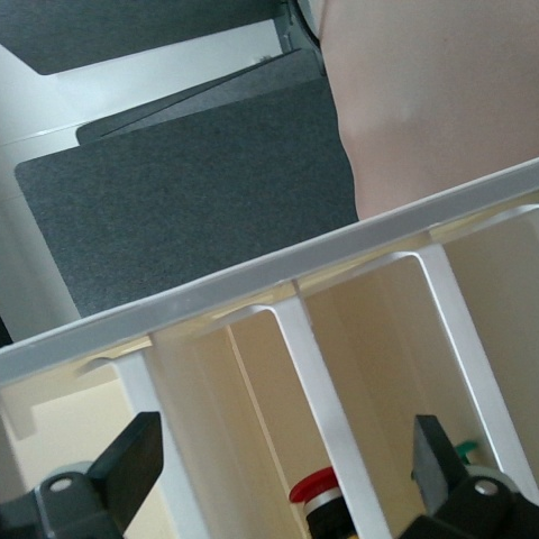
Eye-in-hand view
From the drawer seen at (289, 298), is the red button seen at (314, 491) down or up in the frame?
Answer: down
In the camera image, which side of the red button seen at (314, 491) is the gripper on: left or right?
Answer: left
